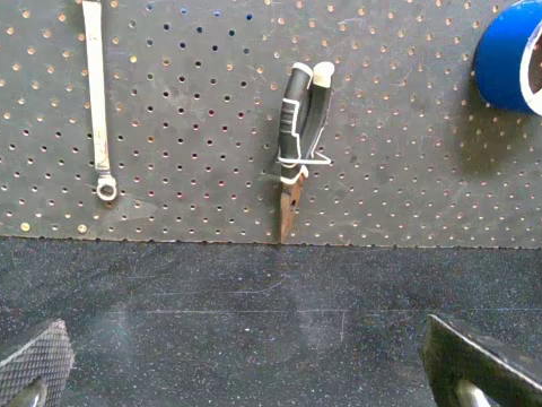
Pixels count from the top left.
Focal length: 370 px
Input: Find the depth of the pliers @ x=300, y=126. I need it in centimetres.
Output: about 32.7 cm
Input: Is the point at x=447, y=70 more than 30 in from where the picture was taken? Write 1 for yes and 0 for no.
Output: 0
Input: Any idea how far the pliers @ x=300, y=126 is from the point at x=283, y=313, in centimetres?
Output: about 16.1 cm
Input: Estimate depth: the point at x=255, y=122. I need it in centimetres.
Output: about 32.3 cm
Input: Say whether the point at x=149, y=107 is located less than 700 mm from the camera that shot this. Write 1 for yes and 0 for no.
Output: 1
